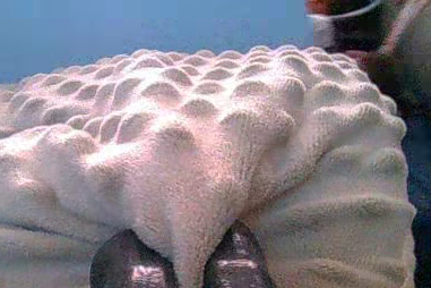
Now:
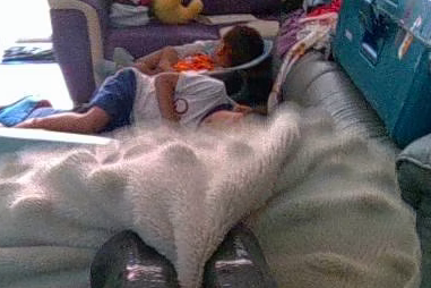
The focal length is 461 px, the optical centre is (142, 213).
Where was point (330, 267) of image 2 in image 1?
moved
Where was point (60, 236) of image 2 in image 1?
moved
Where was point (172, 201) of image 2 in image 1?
moved
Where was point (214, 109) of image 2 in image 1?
hidden
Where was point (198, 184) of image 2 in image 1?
moved
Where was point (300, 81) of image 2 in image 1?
out of view
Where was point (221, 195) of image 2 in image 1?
moved
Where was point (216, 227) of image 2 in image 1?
moved
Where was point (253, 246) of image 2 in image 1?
on the gripper
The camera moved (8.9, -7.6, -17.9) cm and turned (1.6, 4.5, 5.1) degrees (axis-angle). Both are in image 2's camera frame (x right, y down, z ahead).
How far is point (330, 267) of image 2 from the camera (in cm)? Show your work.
Match in image 1: it moved, so can't triangulate
Depth by eye ≈ 10.5 cm
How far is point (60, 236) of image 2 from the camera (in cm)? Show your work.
Match in image 1: it moved, so can't triangulate
Depth by eye ≈ 11.3 cm
